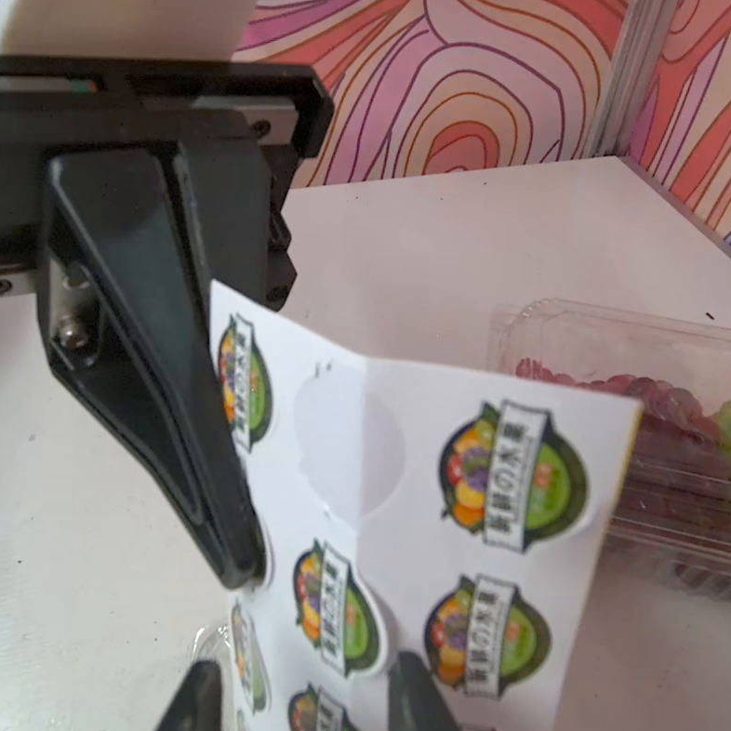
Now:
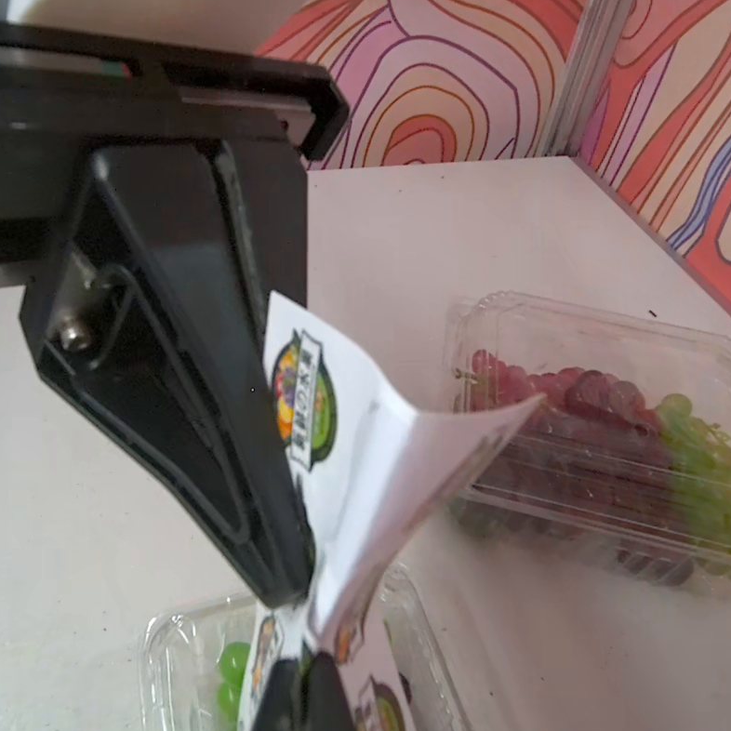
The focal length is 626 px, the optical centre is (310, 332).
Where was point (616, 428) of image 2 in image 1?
[670, 437]
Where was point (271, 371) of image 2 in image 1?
moved
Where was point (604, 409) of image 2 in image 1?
[658, 418]
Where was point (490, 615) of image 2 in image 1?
hidden
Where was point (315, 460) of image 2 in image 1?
moved
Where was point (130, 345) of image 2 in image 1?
moved
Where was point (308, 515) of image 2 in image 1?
moved
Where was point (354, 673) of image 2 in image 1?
moved
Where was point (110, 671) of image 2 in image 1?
[161, 680]
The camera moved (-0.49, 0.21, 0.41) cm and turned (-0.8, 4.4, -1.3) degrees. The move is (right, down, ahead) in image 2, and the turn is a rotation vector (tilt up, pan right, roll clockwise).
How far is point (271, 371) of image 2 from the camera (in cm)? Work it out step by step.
Match in image 1: it moved, so can't triangulate
Depth ≈ 11.7 cm
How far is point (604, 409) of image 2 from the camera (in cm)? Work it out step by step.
Match in image 1: (658, 418)
Lens distortion: small
With the camera's turn undone = (658, 418) rotated by (0.8, -4.4, 1.3) degrees = (595, 413)
Disparity in x = 595 - 604 = -9 px, too small to triangulate
Depth ≈ 38.7 cm
